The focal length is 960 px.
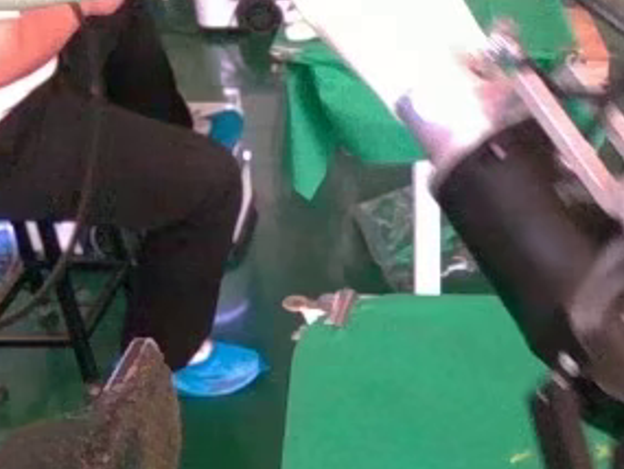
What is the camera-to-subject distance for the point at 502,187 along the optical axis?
1.229 feet

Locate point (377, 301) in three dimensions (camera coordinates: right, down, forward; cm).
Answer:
(6.5, 6.4, 91.1)

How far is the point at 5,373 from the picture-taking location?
6.410 ft

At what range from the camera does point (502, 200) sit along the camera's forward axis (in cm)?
37.4

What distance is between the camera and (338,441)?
0.742 metres

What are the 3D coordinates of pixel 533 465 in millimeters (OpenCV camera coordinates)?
(167, 174, 698)

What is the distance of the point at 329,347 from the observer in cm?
85.1

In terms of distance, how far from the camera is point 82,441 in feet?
0.386

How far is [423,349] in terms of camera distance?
840 mm

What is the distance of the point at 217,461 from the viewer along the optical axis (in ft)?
5.190

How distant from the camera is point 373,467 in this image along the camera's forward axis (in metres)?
0.715
